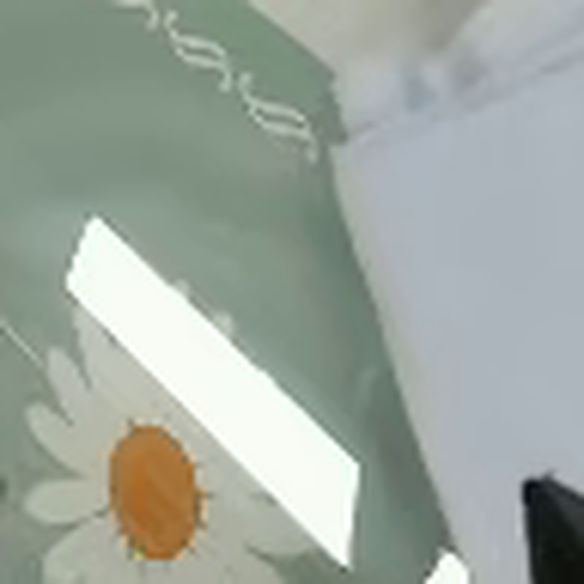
Estimate the distance from the camera to the spot at pixel (337, 197). Report lengths in cm. Format: JSON
Answer:
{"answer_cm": 34.3}
In the actual world, the spot at pixel (337, 197) is how far from the spot at pixel (15, 222), in cm? Format: JSON
Answer:
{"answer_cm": 13.9}
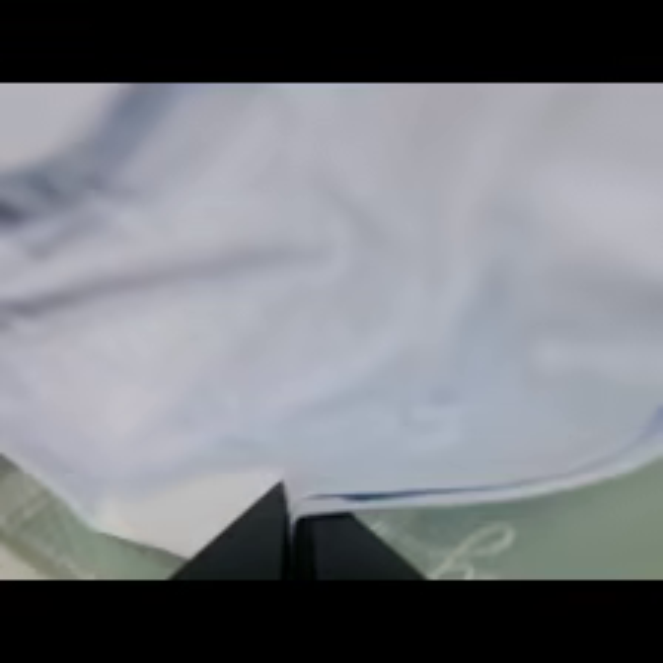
Estimate the distance from the camera to the spot at pixel (439, 199). Report lengths in cm. Format: JSON
Answer:
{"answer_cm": 22.1}
In the actual world, the spot at pixel (631, 543) is how far from the spot at pixel (439, 199), in cm? Format: JSON
Answer:
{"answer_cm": 12.7}
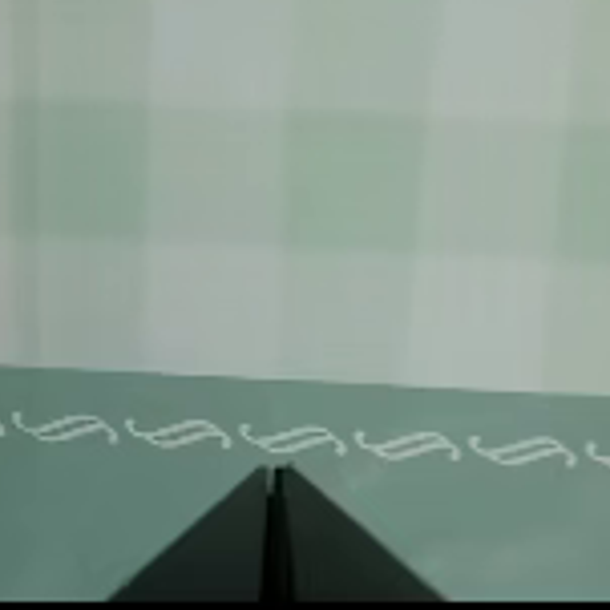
Estimate the distance from the camera to the spot at pixel (183, 10). Report lengths in cm. Format: JSON
Answer:
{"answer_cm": 27.2}
In the actual world, the spot at pixel (543, 195) is how far from the spot at pixel (183, 10), in cm? Format: JSON
Answer:
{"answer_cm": 12.1}
